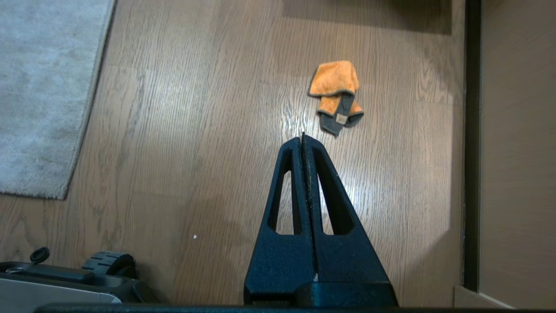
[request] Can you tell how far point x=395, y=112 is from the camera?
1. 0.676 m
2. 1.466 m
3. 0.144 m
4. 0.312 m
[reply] 1. 0.676 m
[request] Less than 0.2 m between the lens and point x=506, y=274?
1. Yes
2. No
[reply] 2. No
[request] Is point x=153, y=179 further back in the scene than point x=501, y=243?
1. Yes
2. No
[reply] 1. Yes
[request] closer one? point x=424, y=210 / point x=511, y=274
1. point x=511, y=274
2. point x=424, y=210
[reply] 1. point x=511, y=274
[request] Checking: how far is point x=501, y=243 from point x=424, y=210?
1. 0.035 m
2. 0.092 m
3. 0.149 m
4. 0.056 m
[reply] 3. 0.149 m
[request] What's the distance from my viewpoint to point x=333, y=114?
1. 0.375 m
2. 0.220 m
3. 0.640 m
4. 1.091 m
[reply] 3. 0.640 m
